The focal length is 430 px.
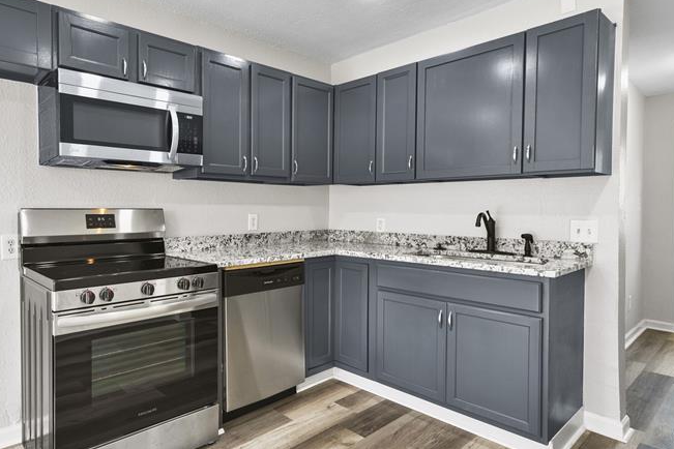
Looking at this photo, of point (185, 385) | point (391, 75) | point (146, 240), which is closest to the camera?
point (185, 385)

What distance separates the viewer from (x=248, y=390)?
261 centimetres

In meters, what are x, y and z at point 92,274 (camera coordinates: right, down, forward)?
(-1.23, 0.25, 2.03)

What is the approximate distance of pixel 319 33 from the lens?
326 cm

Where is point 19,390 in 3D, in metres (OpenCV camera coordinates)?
(-1.73, 0.90, 2.16)

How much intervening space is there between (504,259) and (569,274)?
36 cm

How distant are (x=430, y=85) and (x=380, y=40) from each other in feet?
2.47

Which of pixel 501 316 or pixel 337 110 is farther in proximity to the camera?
pixel 337 110

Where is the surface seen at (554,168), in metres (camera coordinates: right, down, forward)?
(1.16, -0.32, 2.58)

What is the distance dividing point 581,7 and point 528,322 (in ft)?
5.98

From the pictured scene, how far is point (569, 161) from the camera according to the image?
2532 mm

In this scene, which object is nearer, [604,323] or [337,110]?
[604,323]

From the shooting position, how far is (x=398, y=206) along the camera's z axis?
361 centimetres

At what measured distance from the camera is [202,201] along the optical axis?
303 cm

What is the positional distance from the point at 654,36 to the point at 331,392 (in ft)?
11.5

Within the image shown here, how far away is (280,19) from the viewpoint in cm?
297

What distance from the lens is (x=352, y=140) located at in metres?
3.53

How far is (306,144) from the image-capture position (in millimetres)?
3437

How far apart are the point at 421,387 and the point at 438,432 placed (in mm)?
261

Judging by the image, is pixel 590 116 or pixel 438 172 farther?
pixel 438 172

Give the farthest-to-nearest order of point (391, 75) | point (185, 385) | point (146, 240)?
point (391, 75) > point (146, 240) > point (185, 385)

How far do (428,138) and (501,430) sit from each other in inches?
70.8

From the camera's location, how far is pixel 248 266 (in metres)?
2.58
